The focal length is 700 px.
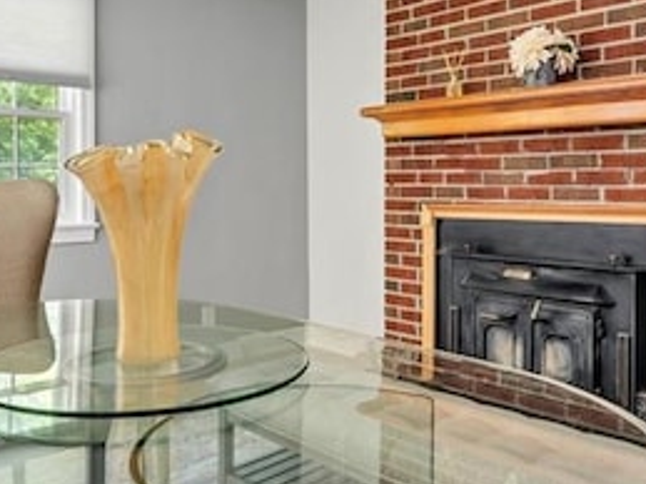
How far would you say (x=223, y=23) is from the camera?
3.91m

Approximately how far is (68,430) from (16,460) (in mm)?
293

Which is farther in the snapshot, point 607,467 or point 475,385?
point 475,385

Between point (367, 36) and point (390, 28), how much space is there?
744mm

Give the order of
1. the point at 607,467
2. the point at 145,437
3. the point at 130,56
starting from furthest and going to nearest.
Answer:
the point at 130,56 → the point at 145,437 → the point at 607,467

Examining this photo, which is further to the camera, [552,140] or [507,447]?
[552,140]

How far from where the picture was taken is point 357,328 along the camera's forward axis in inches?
162

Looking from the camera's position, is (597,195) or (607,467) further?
(597,195)

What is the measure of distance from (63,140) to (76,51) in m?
0.44

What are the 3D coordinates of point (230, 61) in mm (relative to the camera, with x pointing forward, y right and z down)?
(3960, -535, -1056)

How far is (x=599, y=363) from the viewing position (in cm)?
245

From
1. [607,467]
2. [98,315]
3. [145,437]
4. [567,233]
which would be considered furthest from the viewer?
[567,233]

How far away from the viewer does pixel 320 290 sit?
14.3 ft

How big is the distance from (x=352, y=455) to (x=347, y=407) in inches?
5.2

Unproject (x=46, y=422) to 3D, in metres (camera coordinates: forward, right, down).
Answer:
(1.28, -0.50, 0.32)

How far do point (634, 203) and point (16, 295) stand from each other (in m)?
2.11

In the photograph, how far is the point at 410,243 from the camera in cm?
319

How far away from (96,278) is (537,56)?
7.51ft

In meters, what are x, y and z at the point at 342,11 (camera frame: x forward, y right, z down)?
(4.13, 0.12, -1.41)

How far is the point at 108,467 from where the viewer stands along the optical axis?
1544mm

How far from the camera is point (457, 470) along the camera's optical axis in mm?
1440

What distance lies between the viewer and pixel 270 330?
77.6 inches

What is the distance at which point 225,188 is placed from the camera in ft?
13.1
